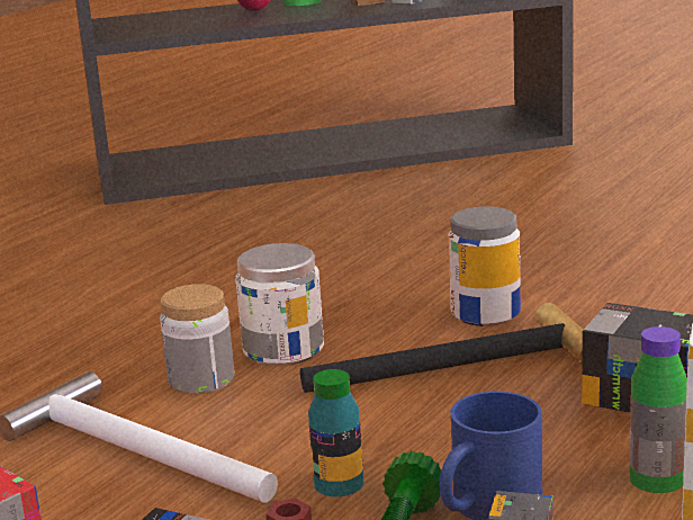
The z-distance from the camera to the bolt near (x=408, y=490) is 1.02 metres.
The range from the camera to the jar near (x=279, y=304) is 1.30 metres.
Seen from the camera, point (x=483, y=352) lies at a depth of 1.29 metres.
From the look of it, point (x=576, y=197) is 1.77 metres from the camera.
The camera sees point (x=311, y=148) at a depth of 2.03 metres.
